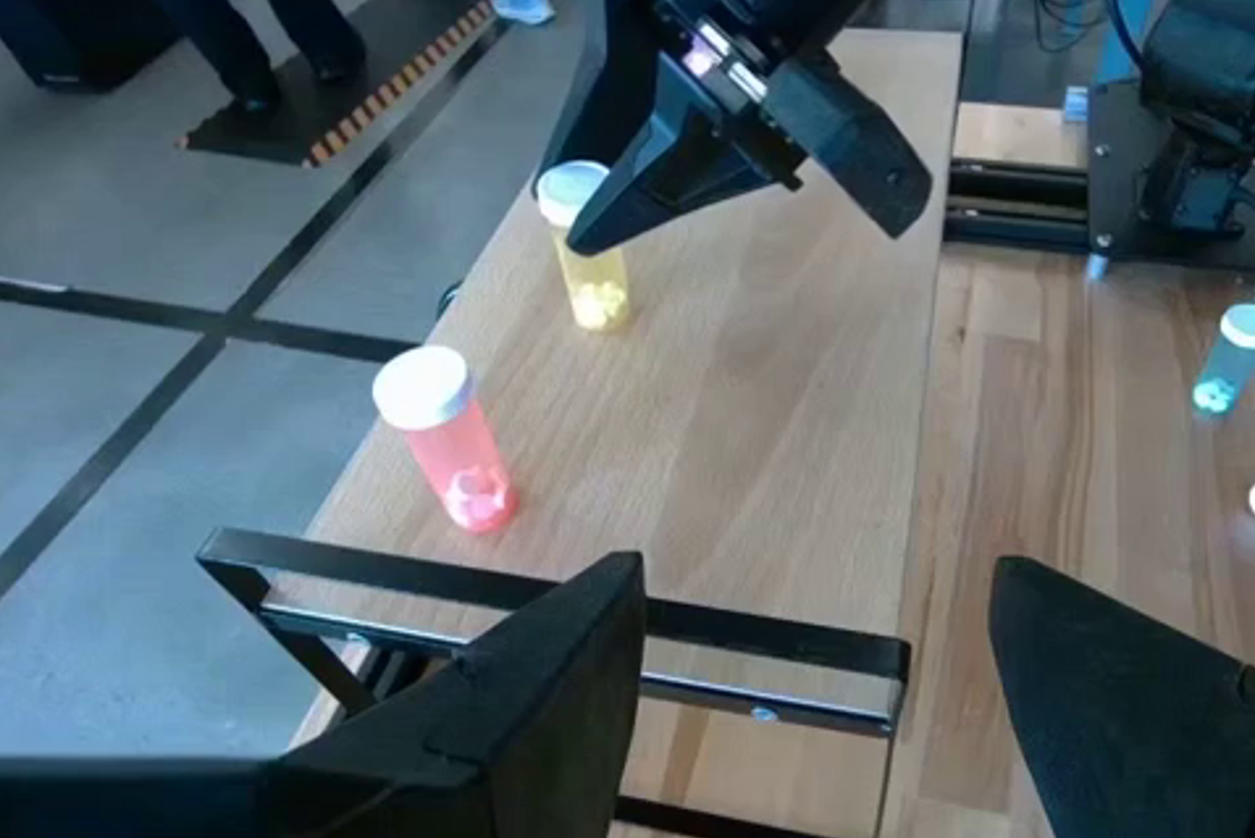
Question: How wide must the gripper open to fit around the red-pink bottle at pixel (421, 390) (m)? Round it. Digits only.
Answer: 0.02

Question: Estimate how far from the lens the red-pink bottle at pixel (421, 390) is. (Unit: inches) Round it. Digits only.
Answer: 9

